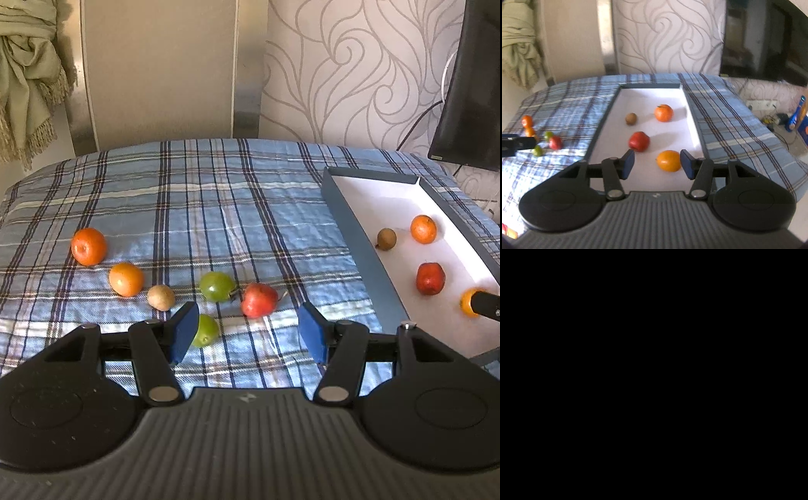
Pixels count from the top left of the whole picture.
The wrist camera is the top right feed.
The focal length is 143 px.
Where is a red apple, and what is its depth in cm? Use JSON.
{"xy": [639, 141], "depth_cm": 21.7}
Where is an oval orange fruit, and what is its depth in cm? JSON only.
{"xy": [668, 160], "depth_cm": 18.5}
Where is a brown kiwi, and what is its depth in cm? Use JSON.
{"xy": [631, 118], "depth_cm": 28.1}
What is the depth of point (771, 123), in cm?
81.3
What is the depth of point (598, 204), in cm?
4.6
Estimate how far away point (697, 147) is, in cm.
22.0
